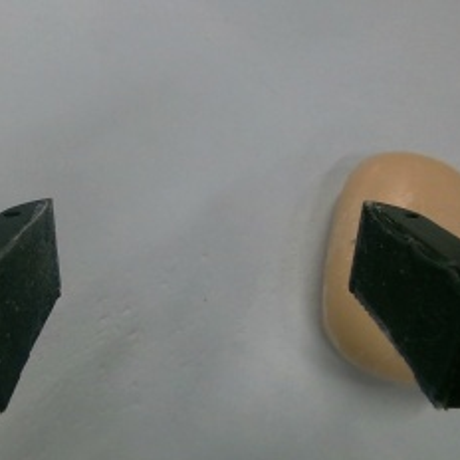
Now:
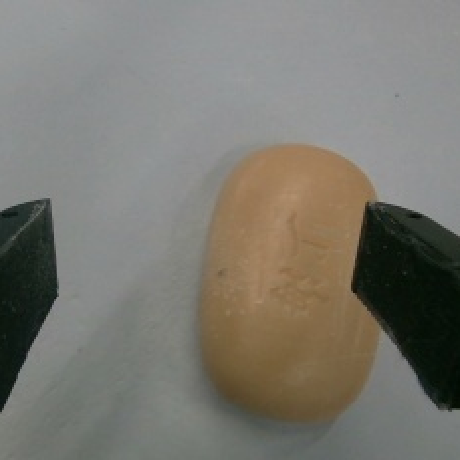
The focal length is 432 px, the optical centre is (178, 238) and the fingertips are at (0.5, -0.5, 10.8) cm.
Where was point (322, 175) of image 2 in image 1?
[427, 179]
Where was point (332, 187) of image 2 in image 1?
[436, 189]
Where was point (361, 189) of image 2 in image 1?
out of view
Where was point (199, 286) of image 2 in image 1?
[318, 261]
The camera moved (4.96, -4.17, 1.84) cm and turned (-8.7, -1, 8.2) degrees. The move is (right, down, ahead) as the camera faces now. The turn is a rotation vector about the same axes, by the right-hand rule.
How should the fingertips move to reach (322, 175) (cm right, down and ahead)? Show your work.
Same point in image 1: (427, 179)
Lens distortion: small
Without the rotation = (427, 179) rotated by (8.7, 1, -8.2) degrees = (431, 72)
Parallax in x = 431 - 322 = 109 px
Pixels from centre = 431 - 178 = 253 px
Depth = (focal length * move right - pixels from centre * move ahead) / parallax = (432 * 4.96 - 253 * 1.84) / 109 = (2142.72 - 465.52) / 109 = 1677.2 / 109 = 15.4 cm
Right of the camera = (x - centre x) * depth / focal length = (322 - 178) * 15.4 / 432 = 5.1 cm
Down from the camera = (y - centre y) * depth / focal length = (175 - 238) * 15.4 / 432 = -2.2 cm
From the fingertips = (right, down, depth) - fingertips = (5.1, -2.2, 15.4) - (0.5, -0.5, 10.8) = (4.6, -1.7, 4.6) cm
Between the fingers? no
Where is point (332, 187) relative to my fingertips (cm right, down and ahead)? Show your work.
Same point in image 1: (436, 189)
Lens distortion: small
Without the rotation = (436, 189) rotated by (8.7, 1, -8.2) degrees = (441, 81)
Parallax in x = 441 - 332 = 109 px
Pixels from centre = 441 - 178 = 263 px
Depth = (focal length * move right - pixels from centre * move ahead) / parallax = (432 * 4.96 - 263 * 1.84) / 109 = (2142.72 - 483.92) / 109 = 1658.8 / 109 = 15.2 cm
Right of the camera = (x - centre x) * depth / focal length = (332 - 178) * 15.2 / 432 = 5.4 cm
Down from the camera = (y - centre y) * depth / focal length = (187 - 238) * 15.2 / 432 = -1.8 cm
From the fingertips = (right, down, depth) - fingertips = (5.4, -1.8, 15.2) - (0.5, -0.5, 10.8) = (4.9, -1.3, 4.4) cm
Between the fingers? no
